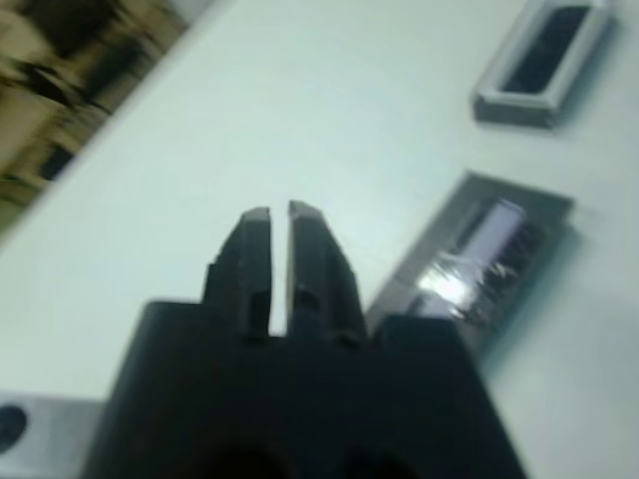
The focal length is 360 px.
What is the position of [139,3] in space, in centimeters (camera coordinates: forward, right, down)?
(194.7, -102.5, -135.6)

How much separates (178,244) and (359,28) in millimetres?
288

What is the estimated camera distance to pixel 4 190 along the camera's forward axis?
1715 mm

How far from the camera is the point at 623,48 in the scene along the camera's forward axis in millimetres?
240

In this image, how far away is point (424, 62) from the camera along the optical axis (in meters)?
0.312

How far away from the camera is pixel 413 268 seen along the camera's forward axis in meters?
0.197

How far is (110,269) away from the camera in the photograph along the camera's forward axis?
0.363m

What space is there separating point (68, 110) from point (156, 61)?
570 millimetres

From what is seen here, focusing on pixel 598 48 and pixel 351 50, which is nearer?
pixel 598 48

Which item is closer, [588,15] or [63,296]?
[588,15]

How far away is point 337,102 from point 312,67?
0.254 feet

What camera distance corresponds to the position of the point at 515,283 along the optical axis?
175 mm

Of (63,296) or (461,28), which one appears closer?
(461,28)

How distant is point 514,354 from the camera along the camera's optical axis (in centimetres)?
18.4

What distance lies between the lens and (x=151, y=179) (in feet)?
1.367

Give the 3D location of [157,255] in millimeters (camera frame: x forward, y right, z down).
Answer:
(339, -160, 16)

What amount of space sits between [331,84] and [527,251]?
0.810ft

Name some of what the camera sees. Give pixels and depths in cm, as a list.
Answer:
- lid (480, 259): 18.5 cm
- box (547, 57): 23.8 cm
